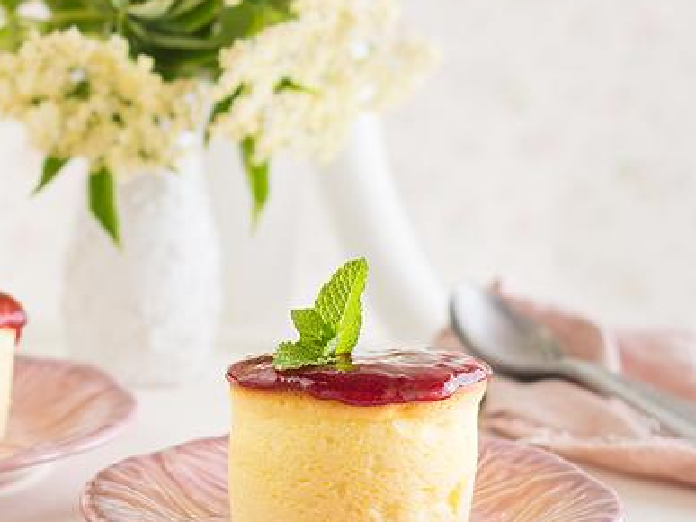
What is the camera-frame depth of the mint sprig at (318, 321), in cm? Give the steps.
Opposite edges: (357, 257), (307, 367)
Actual span across the view: about 4.0 cm
Span in the image = sqrt((357 - 307)^2 + (367 - 257)^2) = 121 px
Focal length: about 3120 px
Distance from the camera = focal length * actual span / span in the image = 3120 * 4.0 / 121 = 103.1 cm
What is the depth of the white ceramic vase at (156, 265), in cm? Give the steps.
Opposite edges: (187, 143), (185, 380)
Actual span across the view: about 10.2 cm
Span in the image = sqrt((187 - 185)^2 + (380 - 143)^2) = 237 px
Distance from the camera = focal length * actual span / span in the image = 3120 * 10.2 / 237 = 134.3 cm
